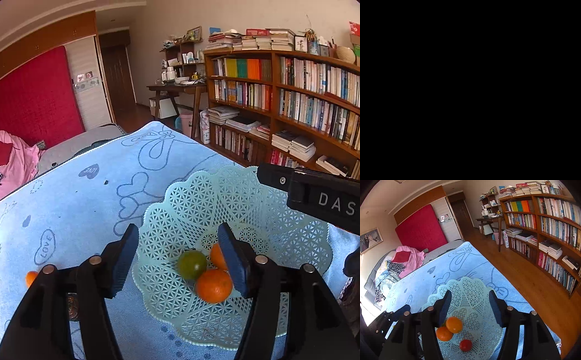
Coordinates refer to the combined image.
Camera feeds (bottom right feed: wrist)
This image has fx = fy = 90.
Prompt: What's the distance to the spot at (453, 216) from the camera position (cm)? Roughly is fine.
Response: 285 cm

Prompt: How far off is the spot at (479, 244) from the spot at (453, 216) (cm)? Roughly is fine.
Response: 168 cm

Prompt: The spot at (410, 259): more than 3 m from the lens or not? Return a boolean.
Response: false

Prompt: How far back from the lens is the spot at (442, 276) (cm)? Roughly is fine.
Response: 38 cm

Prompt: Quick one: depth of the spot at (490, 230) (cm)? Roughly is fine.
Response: 257 cm

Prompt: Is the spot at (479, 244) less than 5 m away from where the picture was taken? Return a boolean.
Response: true

